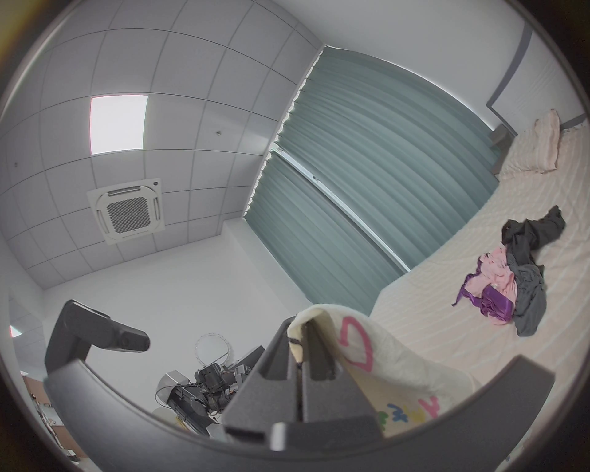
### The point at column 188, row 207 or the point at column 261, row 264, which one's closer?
Weighing the point at column 261, row 264 against the point at column 188, row 207 for camera distance, the nearer is the point at column 188, row 207.

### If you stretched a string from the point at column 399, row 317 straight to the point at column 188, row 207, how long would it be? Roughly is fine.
Straight-line distance, the point at column 399, row 317 to the point at column 188, row 207: 2.8 m.

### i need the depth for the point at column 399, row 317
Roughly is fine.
The distance between the lens and the point at column 399, row 317 is 0.8 m.

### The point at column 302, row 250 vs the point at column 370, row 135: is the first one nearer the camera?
No

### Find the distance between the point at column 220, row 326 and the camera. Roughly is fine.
The range from the camera to the point at column 220, row 326 is 2.0 m.

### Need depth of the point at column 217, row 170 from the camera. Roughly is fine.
Seen from the camera, the point at column 217, row 170 lies at a depth of 2.1 m.

